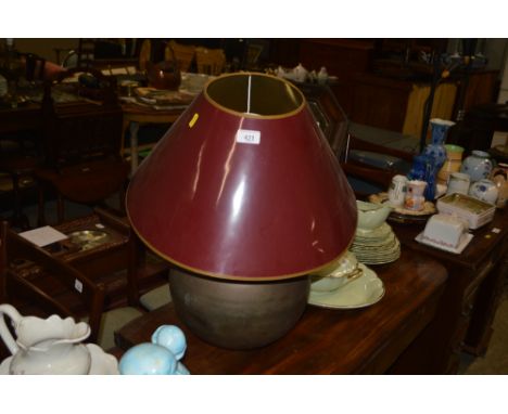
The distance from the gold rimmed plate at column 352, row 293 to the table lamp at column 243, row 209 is sixty-one centimetres.
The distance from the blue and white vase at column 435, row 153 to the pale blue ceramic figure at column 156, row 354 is one hundred fifty centimetres.
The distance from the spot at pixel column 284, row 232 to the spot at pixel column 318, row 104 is one hundred twenty-two centimetres.
